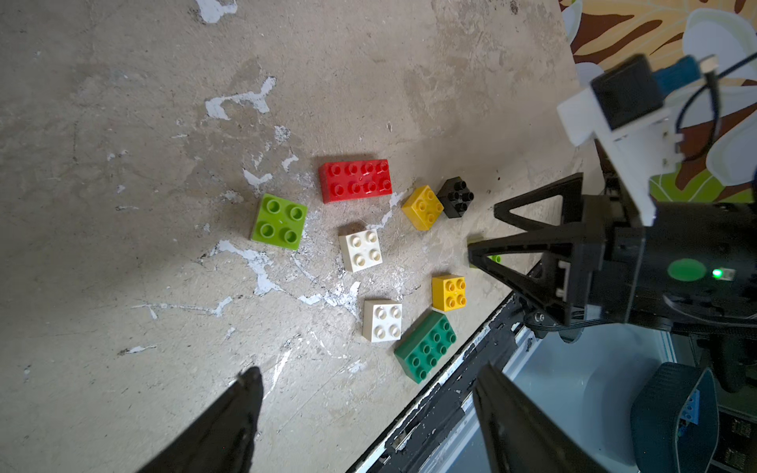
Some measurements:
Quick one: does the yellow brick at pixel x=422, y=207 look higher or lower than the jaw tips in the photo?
Higher.
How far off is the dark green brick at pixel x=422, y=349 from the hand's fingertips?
19 centimeters.
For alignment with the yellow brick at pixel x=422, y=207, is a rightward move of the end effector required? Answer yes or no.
Yes.
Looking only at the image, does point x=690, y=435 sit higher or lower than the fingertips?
Lower.
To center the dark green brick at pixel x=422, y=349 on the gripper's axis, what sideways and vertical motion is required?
5 centimeters right, then 13 centimeters down.
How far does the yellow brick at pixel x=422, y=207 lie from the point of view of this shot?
27 centimeters.
